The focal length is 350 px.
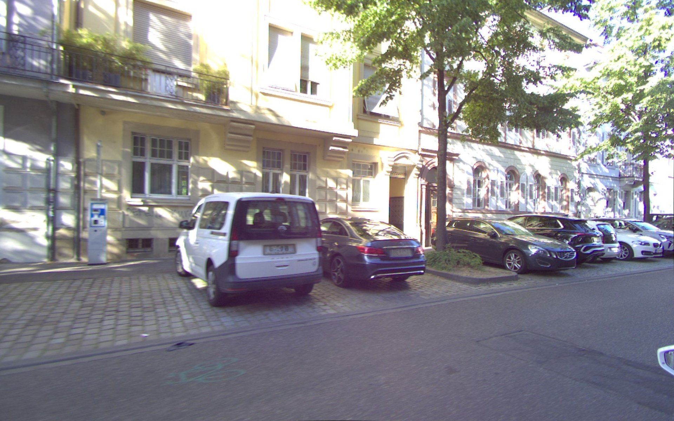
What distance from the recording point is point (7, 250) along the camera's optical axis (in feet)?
28.6

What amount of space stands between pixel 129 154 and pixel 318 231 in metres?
7.55

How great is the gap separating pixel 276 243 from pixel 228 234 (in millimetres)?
755

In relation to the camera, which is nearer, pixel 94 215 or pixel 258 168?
pixel 94 215

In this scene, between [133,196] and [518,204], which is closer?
[133,196]

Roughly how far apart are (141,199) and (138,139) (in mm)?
1877

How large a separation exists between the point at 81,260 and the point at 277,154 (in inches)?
267

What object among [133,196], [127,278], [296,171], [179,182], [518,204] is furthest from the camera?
[518,204]

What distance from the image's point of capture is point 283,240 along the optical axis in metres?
5.59

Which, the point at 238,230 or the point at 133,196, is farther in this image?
the point at 133,196

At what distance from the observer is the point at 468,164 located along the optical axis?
17.4 meters

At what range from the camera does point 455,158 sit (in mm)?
17020

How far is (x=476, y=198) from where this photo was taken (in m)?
18.8

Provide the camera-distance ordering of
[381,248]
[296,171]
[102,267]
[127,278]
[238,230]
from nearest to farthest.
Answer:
[238,230]
[381,248]
[127,278]
[102,267]
[296,171]

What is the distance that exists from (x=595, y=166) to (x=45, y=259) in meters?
30.1

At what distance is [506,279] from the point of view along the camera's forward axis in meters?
8.38

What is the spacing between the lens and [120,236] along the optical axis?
9.91 meters

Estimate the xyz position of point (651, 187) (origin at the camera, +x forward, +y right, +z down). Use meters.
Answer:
(29.08, 26.23, -2.08)

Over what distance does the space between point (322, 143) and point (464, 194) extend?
8.19 m

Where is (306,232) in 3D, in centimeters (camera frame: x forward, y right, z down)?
(570, -54, 31)

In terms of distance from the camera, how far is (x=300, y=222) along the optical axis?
18.7ft

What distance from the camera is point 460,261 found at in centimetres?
932

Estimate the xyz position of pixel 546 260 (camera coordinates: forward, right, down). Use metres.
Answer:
(8.99, 5.38, 1.18)
